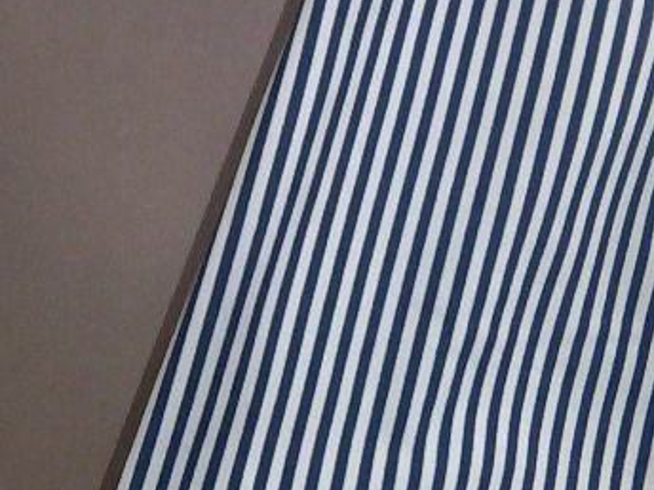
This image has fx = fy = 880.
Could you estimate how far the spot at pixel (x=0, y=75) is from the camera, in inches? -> Its depth is about 8.6 in.
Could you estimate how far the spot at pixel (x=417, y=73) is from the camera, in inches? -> Its depth is about 10.0 in.
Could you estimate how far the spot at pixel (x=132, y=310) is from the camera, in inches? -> Its depth is about 8.7 in.
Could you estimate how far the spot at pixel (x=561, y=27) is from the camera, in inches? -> Its depth is about 10.6 in.
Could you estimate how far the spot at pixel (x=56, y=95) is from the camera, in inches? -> Its depth is about 8.8 in.
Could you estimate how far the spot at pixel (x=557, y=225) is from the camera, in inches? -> Its depth is about 10.3 in.
